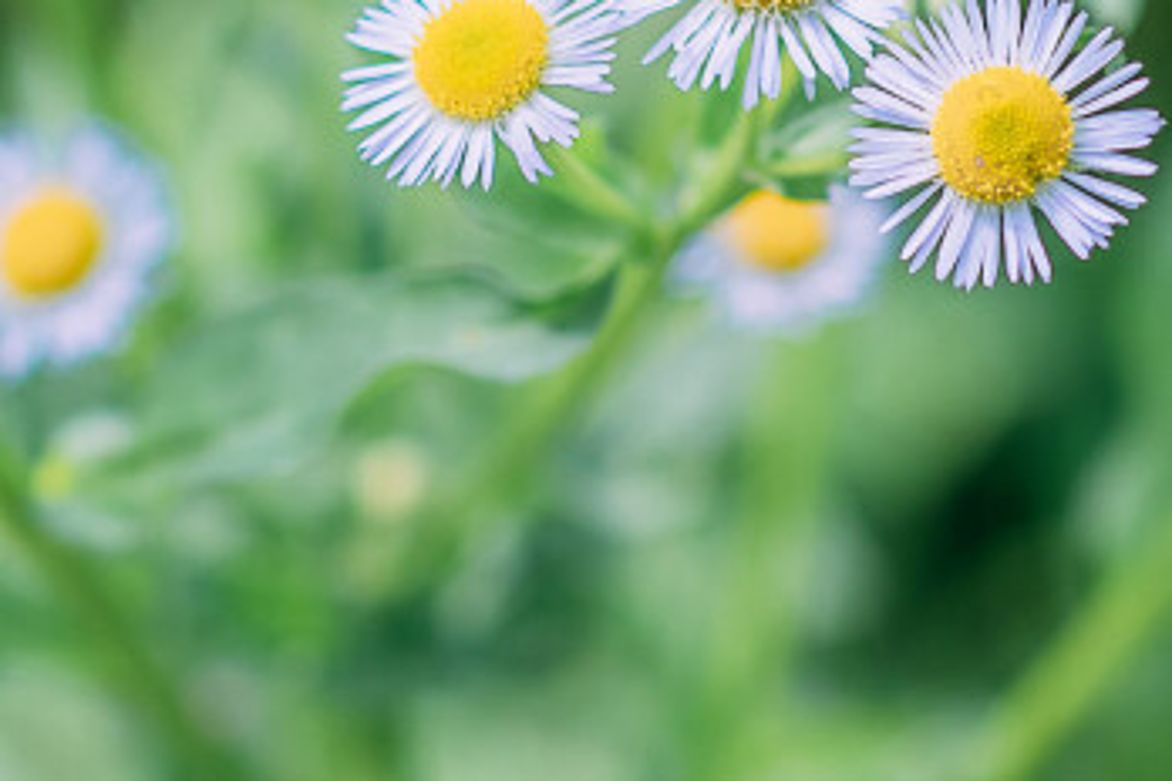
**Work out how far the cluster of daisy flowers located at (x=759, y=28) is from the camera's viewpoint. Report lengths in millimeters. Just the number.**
187

